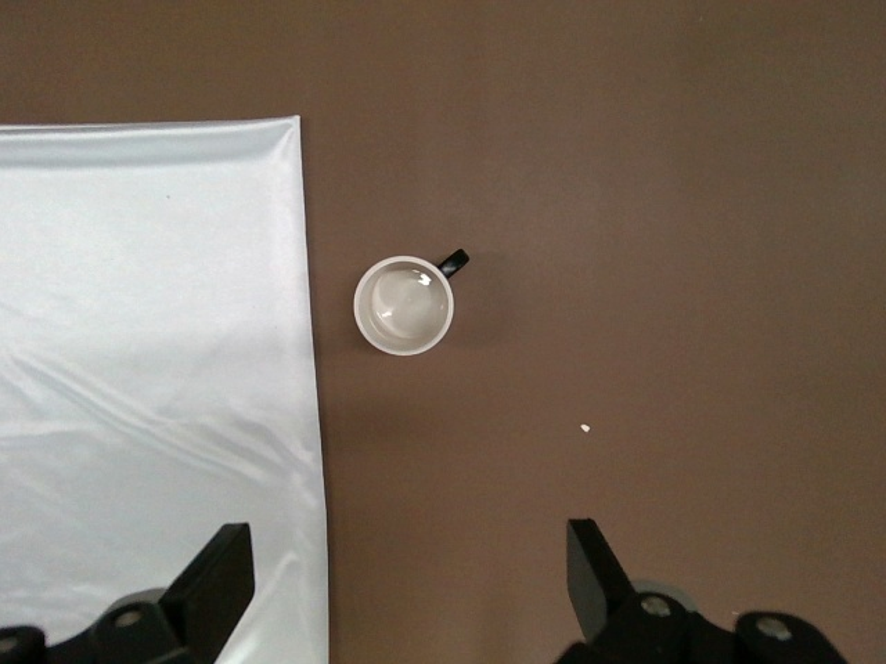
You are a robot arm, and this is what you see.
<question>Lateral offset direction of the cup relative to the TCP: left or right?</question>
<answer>left</answer>
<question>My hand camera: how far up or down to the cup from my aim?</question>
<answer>0.043 meters up</answer>
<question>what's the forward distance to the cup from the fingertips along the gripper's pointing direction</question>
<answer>approximately 0.436 meters</answer>
